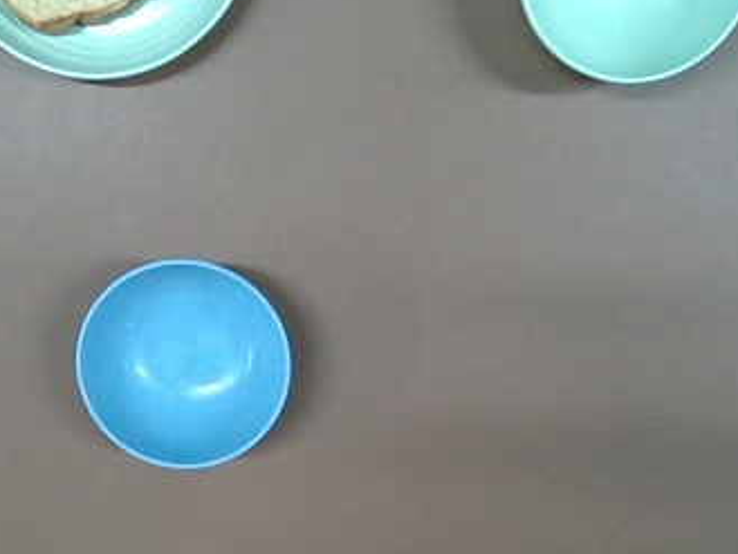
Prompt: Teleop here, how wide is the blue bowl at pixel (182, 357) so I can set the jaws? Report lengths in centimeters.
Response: 13.7 cm

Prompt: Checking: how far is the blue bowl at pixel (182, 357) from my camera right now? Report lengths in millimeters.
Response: 593 mm

